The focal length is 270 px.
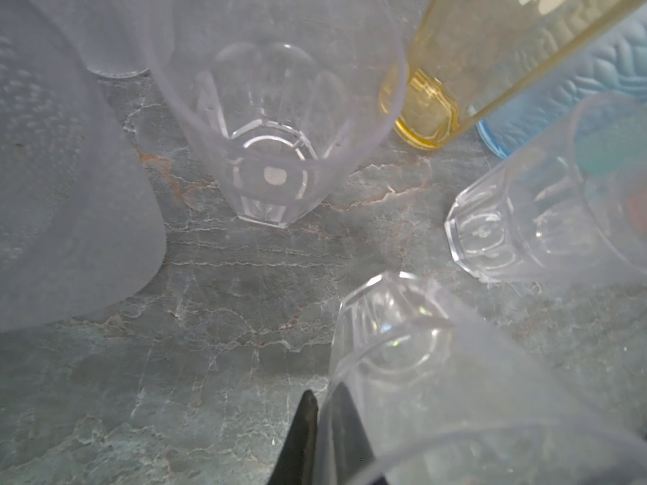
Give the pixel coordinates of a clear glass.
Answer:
[426, 378]

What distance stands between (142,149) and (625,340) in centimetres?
37.6

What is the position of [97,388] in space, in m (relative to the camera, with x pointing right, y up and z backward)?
(-0.106, -0.064, -0.129)

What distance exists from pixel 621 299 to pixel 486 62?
0.232 metres

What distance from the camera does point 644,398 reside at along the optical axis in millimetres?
207

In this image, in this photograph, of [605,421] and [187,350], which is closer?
[187,350]

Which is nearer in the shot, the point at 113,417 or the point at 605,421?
the point at 113,417

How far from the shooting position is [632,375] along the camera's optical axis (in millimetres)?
209

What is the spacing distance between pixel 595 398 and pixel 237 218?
28.1 cm

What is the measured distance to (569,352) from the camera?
0.654ft

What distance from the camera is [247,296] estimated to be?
15.4cm

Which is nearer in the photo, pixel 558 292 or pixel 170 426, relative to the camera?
pixel 170 426

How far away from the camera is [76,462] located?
12.1 centimetres

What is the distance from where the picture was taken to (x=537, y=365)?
19.0 cm

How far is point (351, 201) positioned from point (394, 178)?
0.038m

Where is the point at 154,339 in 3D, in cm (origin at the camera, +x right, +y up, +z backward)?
(-8.5, -4.6, -13.8)

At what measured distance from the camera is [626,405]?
0.201 meters

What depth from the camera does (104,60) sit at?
0.163 m
